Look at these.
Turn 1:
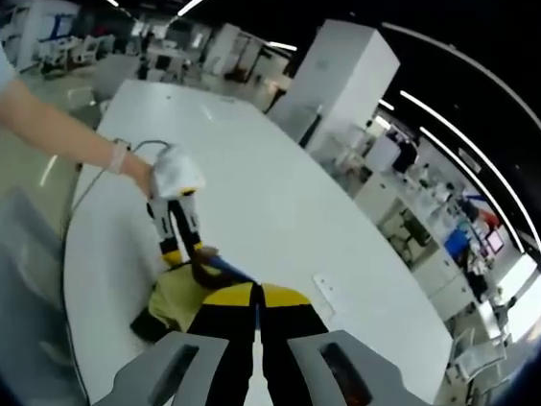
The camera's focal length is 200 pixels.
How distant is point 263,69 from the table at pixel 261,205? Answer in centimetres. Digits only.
653.8
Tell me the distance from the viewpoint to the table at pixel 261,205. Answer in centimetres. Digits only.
65.6
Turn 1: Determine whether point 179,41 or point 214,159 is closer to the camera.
point 214,159
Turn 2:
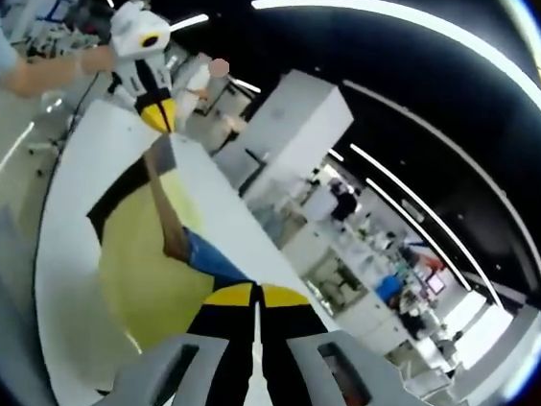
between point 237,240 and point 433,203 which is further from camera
point 433,203
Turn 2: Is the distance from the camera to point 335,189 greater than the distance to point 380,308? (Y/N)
Y
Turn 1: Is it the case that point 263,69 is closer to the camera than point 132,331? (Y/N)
N
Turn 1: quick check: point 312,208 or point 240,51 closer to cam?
point 312,208
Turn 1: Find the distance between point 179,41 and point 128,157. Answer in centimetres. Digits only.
618.7
